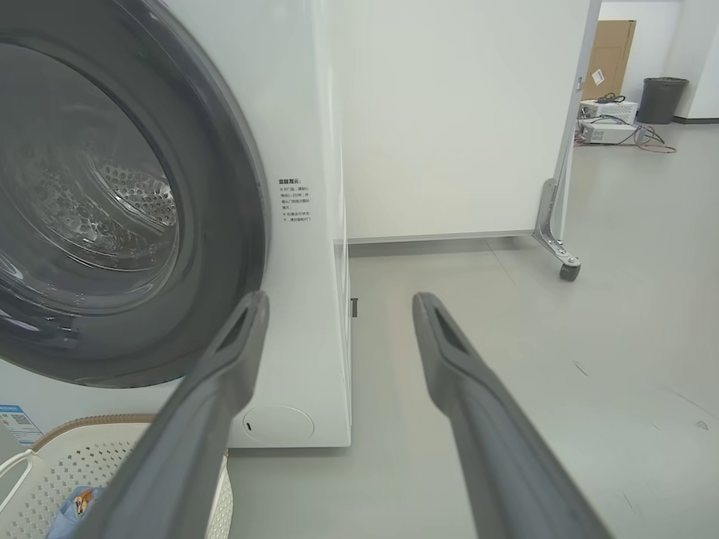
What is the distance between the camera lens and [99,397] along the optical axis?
0.48 meters

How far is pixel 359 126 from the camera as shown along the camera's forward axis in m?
0.94

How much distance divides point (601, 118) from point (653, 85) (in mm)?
484

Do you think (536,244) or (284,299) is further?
(536,244)

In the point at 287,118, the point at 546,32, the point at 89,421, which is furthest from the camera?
the point at 546,32

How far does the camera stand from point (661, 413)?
2.087 feet

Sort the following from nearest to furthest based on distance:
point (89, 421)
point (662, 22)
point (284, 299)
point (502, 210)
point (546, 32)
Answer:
point (284, 299) → point (89, 421) → point (546, 32) → point (502, 210) → point (662, 22)

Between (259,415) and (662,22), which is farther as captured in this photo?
(662,22)

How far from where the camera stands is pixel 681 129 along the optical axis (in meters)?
2.42

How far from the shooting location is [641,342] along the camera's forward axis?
0.79 metres

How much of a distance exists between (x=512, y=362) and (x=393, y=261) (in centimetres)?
48.3

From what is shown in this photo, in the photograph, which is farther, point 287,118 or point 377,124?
point 377,124

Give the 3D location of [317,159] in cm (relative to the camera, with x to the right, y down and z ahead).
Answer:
(-4.0, -10.0, 34.0)

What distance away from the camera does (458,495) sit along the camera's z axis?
519mm

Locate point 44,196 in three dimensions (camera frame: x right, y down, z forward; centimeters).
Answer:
(-36.4, -8.6, 39.2)

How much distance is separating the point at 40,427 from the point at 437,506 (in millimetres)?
632

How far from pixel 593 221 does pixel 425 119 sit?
766 millimetres

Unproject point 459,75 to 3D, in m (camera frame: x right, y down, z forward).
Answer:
(0.226, -0.446, 0.893)

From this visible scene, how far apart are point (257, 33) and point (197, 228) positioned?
0.17 metres

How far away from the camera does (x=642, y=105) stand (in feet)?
8.47

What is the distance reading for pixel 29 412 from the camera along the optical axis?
0.50m

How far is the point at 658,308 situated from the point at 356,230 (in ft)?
2.49

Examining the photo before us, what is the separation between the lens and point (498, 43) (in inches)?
34.03
